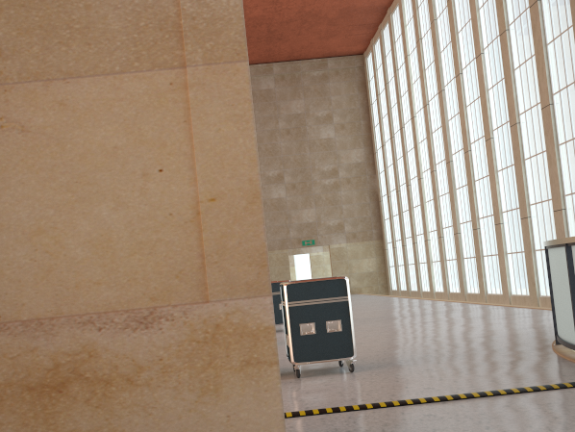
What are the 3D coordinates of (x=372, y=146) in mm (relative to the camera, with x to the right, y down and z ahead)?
(6182, -5029, 62399)

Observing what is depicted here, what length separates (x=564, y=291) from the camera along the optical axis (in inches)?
505

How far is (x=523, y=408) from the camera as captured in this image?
888 centimetres

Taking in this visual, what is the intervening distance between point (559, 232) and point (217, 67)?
2338cm

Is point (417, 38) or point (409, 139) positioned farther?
point (409, 139)

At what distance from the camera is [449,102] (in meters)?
41.2

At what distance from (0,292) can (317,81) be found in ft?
185

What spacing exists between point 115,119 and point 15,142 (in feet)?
2.92

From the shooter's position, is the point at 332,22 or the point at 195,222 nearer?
the point at 195,222

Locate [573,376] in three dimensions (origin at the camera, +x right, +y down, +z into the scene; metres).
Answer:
(3.60, 2.03, 10.78)

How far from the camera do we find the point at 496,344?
616 inches

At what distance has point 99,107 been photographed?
24.4 ft

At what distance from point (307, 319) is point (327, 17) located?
41.9 meters

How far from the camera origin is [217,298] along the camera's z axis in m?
7.32

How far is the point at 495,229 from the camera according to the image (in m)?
35.5

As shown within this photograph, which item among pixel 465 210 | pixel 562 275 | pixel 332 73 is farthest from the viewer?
pixel 332 73

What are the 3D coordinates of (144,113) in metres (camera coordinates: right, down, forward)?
(-1.25, -0.90, 7.44)

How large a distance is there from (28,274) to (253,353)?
2059 mm

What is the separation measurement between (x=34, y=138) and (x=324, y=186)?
54835mm

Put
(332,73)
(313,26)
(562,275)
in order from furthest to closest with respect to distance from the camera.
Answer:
(332,73) > (313,26) > (562,275)

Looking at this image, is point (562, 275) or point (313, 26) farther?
point (313, 26)

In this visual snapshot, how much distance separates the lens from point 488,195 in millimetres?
36472

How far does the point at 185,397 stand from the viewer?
23.7ft
